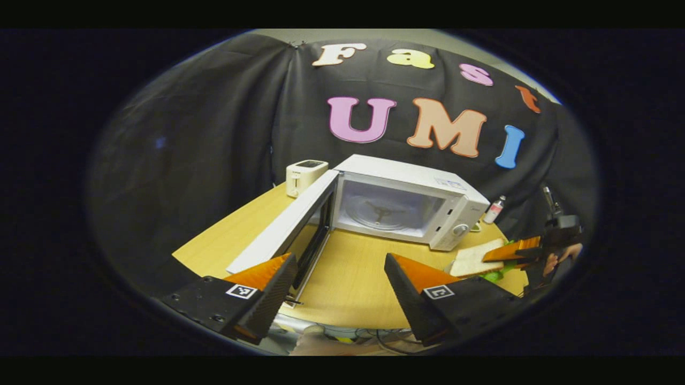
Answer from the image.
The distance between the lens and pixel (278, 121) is 783 millimetres.
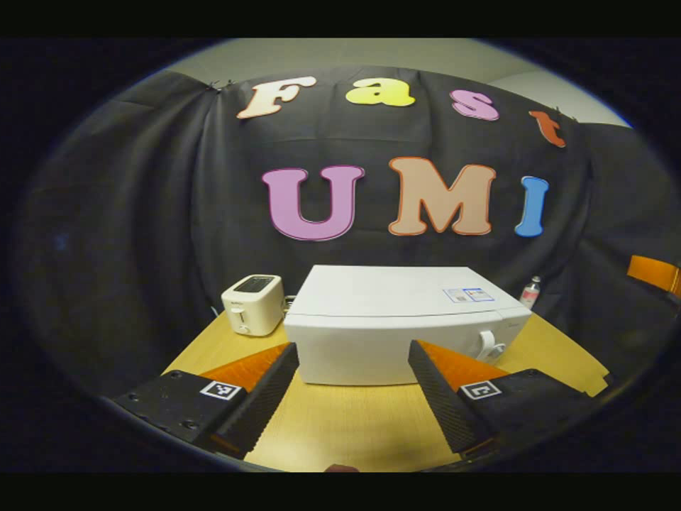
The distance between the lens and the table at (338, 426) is 286 millimetres.
